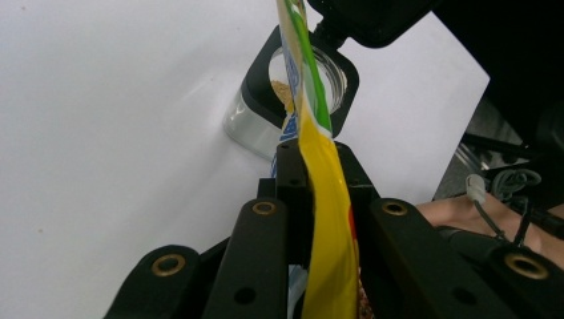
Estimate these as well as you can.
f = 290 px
The jar at pixel [252, 126] sits 0.257 meters from the camera.
Along the camera's viewing axis, the spot at [209, 15] is 0.273 meters out.
In this image, the depth of the spot at [40, 128] is roughly 0.202 meters.
Comparing the spot at [40, 180] and the spot at [166, 48], the smaller distance from the camera belongs to the spot at [40, 180].
From where the picture was taken, the spot at [182, 125] is about 0.240 meters away.
The depth of the spot at [327, 17] is 0.205 meters.
Judging by eye, the spot at [9, 136] is 0.195 meters from the camera.
